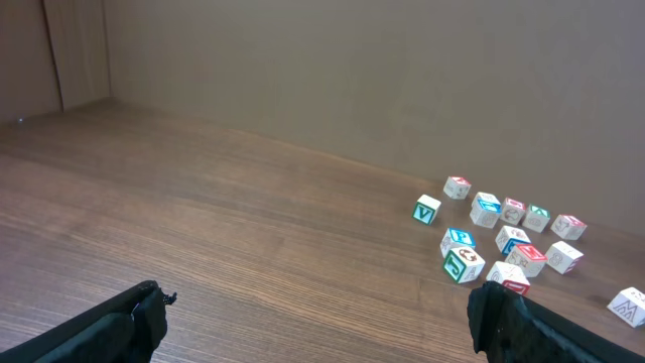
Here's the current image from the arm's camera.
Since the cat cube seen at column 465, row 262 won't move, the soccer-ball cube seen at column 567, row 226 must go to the left in the image to meet it.
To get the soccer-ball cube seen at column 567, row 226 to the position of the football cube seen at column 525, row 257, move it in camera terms 0.139 metres left, 0.024 metres down and 0.113 metres back.
